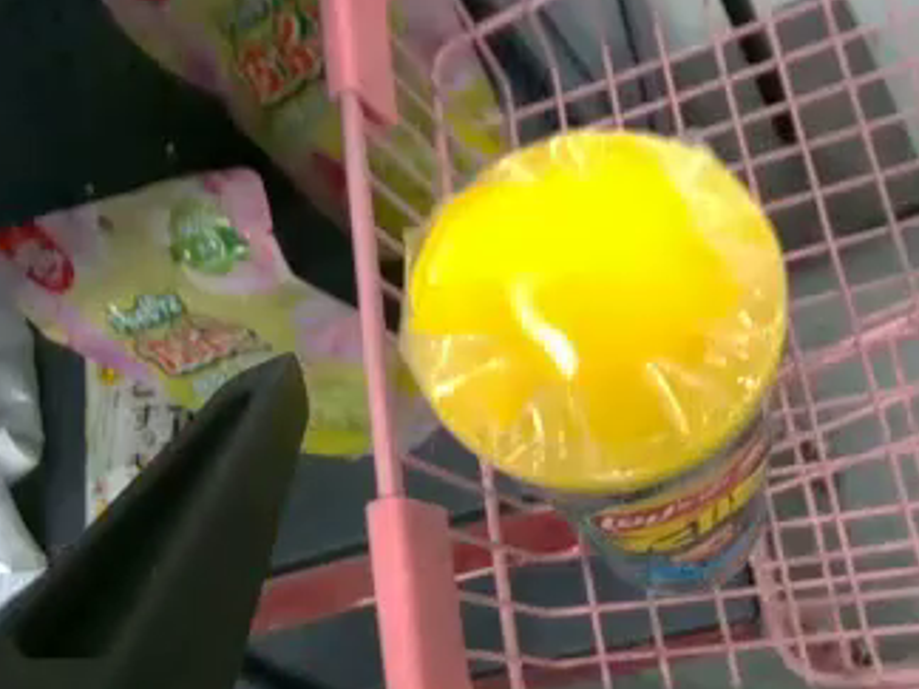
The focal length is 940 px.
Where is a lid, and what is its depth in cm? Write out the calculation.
Location: (597, 307)
Edge pixels: (407, 311), (784, 311)
Apparent size = 784 − 407 = 377 px
Actual size ≈ 7.0 cm
Depth = focal length × actual size / apparent size = 940 × 7.0 / 377 = 17.5 cm
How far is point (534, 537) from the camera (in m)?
0.525
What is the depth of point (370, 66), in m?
0.346
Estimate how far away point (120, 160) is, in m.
0.617
